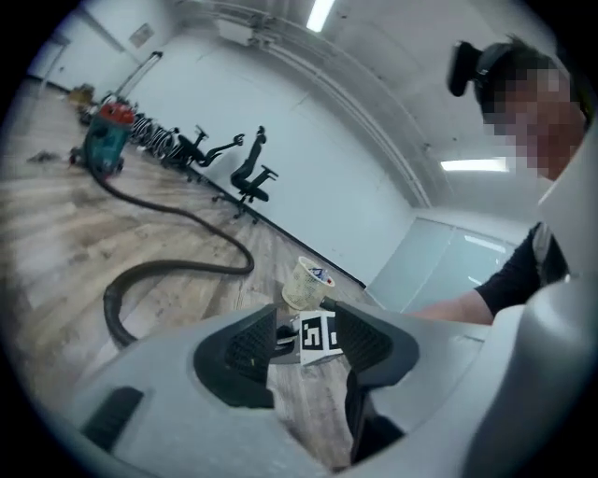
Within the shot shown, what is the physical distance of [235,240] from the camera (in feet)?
3.30

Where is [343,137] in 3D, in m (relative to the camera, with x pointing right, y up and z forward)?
(0.836, 2.031, 2.506)

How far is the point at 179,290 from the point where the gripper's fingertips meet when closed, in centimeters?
53.5

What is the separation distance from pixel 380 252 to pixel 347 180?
2.00 meters

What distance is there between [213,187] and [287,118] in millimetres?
1873

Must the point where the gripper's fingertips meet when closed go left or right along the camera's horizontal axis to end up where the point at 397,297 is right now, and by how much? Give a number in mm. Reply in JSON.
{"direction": "right", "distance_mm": 2005}

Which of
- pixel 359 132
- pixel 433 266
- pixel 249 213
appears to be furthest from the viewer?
pixel 359 132

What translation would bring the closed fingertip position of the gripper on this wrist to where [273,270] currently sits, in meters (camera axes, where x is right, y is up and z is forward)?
(-0.238, -0.214, 0.972)

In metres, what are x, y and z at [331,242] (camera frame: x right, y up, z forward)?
(0.616, -0.127, 3.007)

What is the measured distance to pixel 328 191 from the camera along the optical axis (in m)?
2.72

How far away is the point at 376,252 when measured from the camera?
10.898 ft

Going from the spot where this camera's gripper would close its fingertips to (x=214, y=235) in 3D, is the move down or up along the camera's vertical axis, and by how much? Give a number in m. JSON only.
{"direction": "up", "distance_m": 0.058}

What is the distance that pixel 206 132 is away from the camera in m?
1.90

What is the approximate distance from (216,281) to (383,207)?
11.607 feet

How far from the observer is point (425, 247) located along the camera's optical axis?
8.404 ft

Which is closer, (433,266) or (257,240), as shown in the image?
(257,240)

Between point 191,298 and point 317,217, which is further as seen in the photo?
point 317,217

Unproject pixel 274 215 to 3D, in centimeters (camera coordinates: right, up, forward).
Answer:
(-53.3, 40.0, 261.7)

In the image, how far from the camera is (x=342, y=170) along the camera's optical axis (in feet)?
8.77

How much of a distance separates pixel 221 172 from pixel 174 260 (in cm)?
233.3

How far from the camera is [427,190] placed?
294.7cm

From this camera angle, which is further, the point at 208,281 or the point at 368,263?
the point at 368,263

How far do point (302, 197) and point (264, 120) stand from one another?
1.62m

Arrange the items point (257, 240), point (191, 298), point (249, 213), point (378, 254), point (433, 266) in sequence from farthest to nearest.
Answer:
point (378, 254)
point (433, 266)
point (249, 213)
point (257, 240)
point (191, 298)

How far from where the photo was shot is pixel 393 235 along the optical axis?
10.922 feet

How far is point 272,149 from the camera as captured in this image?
7.528ft

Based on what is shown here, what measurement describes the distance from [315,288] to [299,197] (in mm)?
2142
